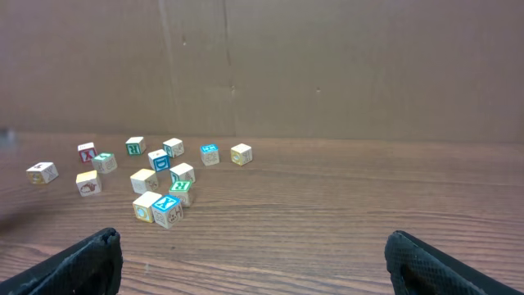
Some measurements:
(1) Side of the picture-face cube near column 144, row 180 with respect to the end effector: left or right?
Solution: left
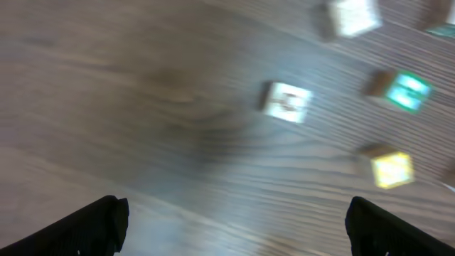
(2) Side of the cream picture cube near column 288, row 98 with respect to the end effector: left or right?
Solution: right
